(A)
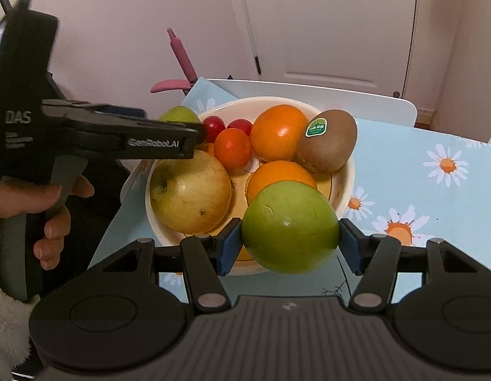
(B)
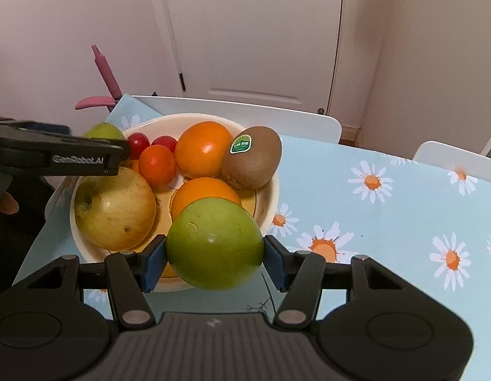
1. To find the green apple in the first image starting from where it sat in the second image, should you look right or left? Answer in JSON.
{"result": "right"}
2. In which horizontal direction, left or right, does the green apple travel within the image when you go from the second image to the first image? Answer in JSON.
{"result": "right"}
